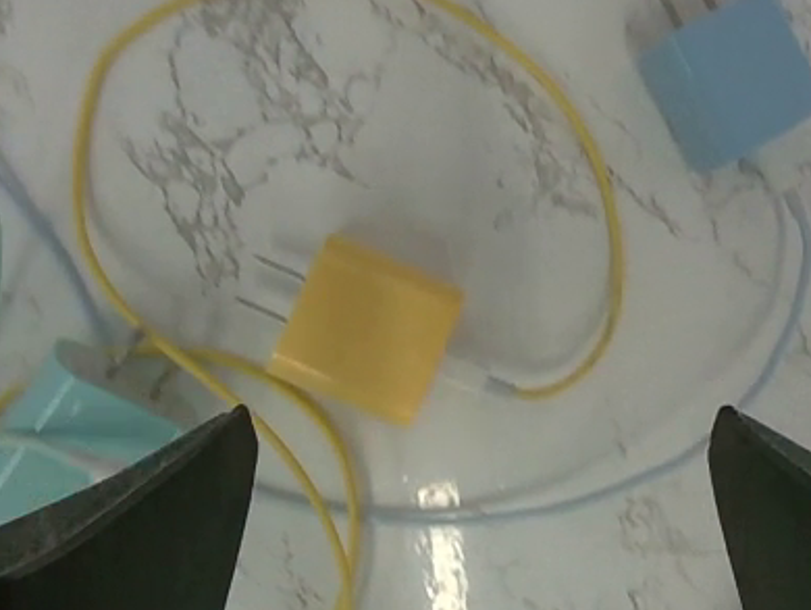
(1) If someone named the wrong side of the blue plug near column 726, row 71 for the teal plug near column 46, row 431 from the camera's view, which side would the error say: right or left? Answer in JSON.
Solution: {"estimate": "right"}
(2) To approach the teal plug near column 46, row 431, should a gripper at the image's centre head left or right in the picture? Answer in JSON.
Solution: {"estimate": "left"}
(3) Which side of the frame, left or right, would you cut away to lose the blue plug near column 726, row 71 while keeping the loose yellow plug near column 371, row 329? Answer in JSON.
Solution: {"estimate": "right"}
